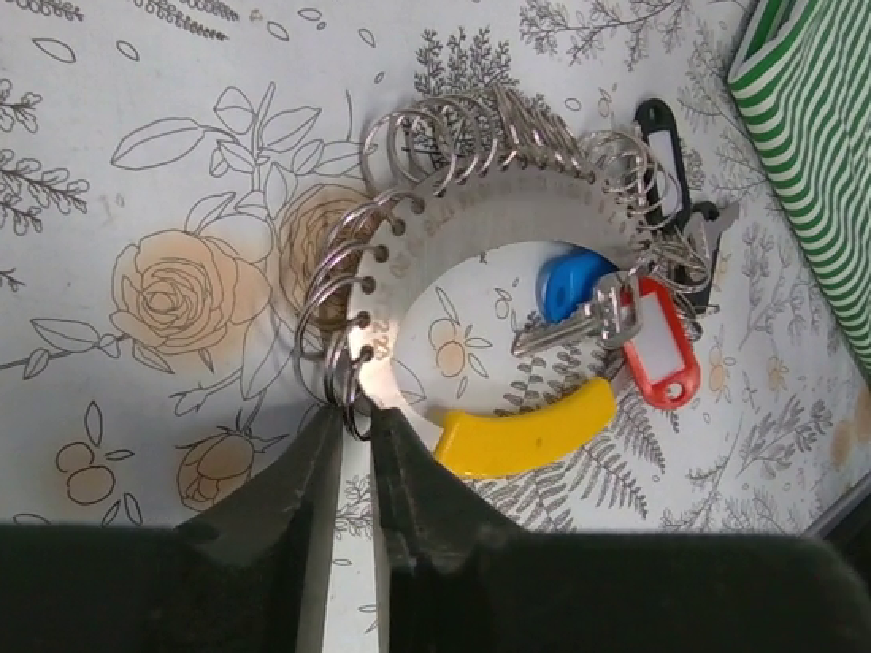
To grasp the red tag, what opening width is needed?
2.2 cm

Of the red tag and the yellow grip, which sits deeper in the scene?
a. the red tag
b. the yellow grip
a. the red tag

Tell me how far it is between the yellow grip at x=478, y=446 and the red tag at x=660, y=358.
a. 7.9 cm
b. 5.4 cm
c. 2.4 cm
d. 3.6 cm
a. 7.9 cm

